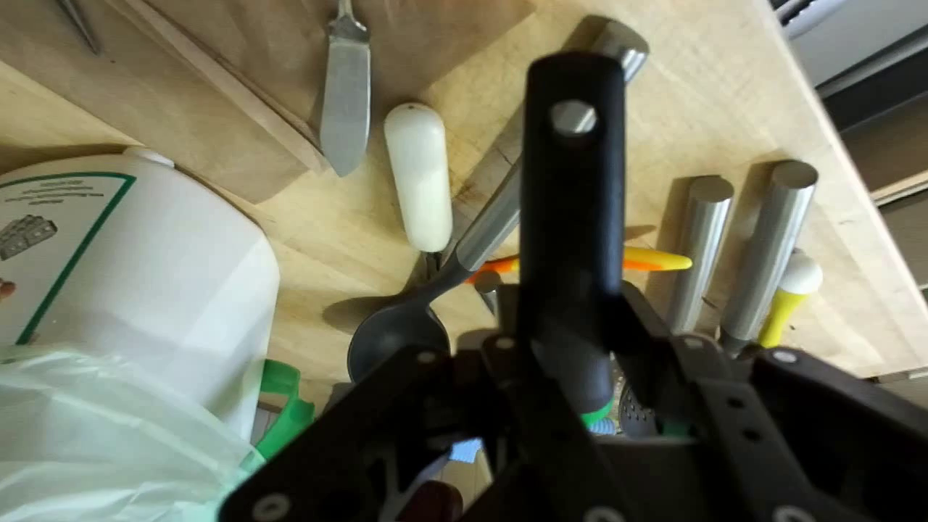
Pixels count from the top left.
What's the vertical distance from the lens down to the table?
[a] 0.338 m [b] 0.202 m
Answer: [b] 0.202 m
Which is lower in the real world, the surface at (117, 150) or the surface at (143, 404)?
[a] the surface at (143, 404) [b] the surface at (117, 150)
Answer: [b] the surface at (117, 150)
